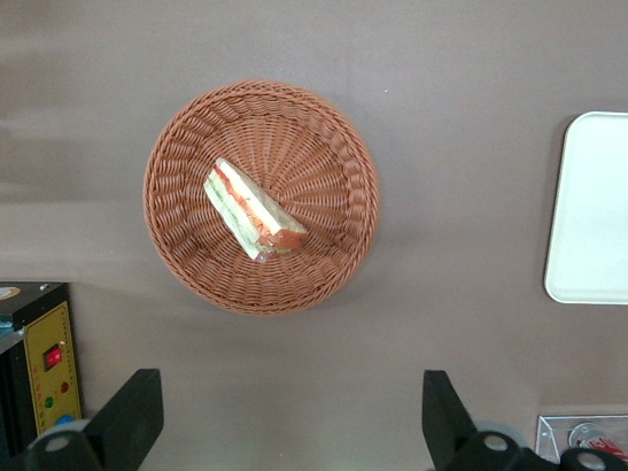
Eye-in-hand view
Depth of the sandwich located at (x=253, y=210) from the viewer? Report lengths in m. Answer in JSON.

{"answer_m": 0.512}

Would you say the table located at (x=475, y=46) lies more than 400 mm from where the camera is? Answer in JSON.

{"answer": true}

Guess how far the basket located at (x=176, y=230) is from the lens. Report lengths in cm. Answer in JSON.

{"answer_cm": 59.4}

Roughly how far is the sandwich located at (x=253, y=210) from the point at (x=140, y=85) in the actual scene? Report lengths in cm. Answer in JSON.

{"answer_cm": 23.8}

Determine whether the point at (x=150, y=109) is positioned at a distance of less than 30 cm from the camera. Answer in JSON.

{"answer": false}

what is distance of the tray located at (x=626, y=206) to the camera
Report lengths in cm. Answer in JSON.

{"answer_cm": 59.6}

